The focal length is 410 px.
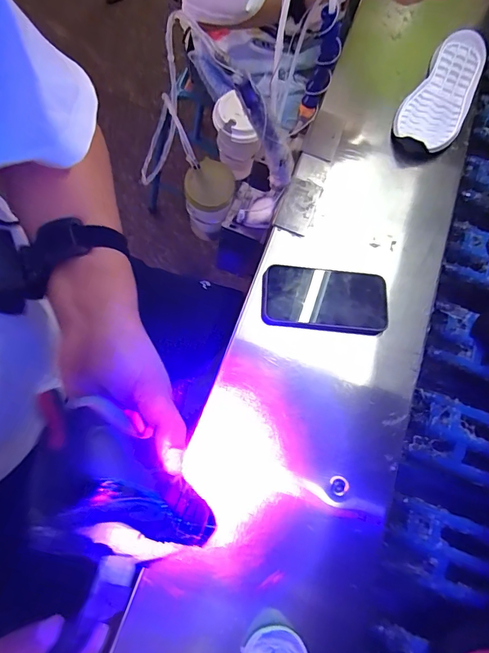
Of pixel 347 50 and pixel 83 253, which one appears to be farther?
pixel 347 50

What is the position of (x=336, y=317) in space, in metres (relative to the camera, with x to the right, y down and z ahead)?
(0.118, -0.012, 0.534)

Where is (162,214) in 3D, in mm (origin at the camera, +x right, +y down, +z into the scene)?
(-286, -388, 1420)

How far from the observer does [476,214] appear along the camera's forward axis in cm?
68.0

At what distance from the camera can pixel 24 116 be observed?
28.5cm

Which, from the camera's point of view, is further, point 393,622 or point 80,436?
point 393,622

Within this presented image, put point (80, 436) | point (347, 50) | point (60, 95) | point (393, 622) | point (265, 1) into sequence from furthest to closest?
point (347, 50) > point (265, 1) > point (393, 622) > point (60, 95) > point (80, 436)

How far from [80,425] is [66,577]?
305mm

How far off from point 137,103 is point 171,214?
51.0 cm

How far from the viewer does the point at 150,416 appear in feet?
0.89

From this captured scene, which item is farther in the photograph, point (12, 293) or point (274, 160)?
point (274, 160)

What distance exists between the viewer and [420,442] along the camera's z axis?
562 millimetres

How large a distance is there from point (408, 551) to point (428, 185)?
0.51 metres

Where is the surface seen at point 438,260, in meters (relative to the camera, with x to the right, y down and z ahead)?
(0.279, -0.095, 0.594)

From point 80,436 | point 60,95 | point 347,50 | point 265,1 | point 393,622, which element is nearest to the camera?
point 80,436

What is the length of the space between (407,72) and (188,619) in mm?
1364

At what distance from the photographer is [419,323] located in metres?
0.56

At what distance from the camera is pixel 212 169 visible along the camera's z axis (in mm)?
618

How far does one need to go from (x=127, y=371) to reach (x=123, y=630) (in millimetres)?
795

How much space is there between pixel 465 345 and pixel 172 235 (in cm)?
103.5

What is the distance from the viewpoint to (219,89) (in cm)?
79.7

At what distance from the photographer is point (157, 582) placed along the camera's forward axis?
33.70 inches

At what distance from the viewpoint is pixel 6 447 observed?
444mm
